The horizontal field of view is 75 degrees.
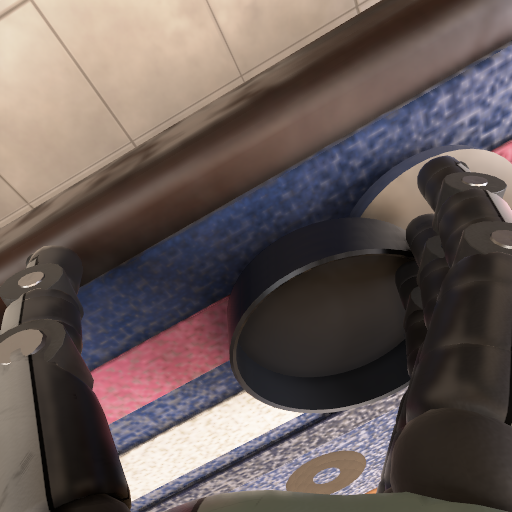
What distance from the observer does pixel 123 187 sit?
0.483 feet

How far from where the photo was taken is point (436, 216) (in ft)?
0.343

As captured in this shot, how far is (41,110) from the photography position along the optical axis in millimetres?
724

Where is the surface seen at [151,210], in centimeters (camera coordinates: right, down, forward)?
(-4.7, -2.0, 14.9)

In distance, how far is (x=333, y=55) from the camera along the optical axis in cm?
14.2

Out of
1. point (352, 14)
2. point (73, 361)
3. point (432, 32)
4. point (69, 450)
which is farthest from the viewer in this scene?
point (352, 14)

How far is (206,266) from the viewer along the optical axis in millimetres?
160

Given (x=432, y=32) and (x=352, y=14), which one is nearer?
(x=432, y=32)

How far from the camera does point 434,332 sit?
0.058 meters

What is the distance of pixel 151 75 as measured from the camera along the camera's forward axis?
73.5 cm

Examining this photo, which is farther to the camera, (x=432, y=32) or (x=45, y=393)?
(x=432, y=32)

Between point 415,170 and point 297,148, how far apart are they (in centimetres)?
5.2

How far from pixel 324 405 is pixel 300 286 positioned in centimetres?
7.7

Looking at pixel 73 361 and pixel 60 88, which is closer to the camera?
pixel 73 361

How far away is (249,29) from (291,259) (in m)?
0.779

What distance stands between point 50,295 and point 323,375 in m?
0.156

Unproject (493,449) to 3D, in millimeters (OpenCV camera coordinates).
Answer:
(27, 22, 38)

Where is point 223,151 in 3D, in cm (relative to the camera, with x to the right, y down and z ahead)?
(-1.4, -4.5, 14.4)

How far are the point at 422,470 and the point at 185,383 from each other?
0.559 ft

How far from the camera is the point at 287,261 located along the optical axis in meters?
0.133

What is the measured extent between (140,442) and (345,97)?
0.764ft

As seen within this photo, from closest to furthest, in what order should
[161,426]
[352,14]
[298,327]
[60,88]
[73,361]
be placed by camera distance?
[73,361], [298,327], [161,426], [60,88], [352,14]

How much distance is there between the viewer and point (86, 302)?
156 millimetres
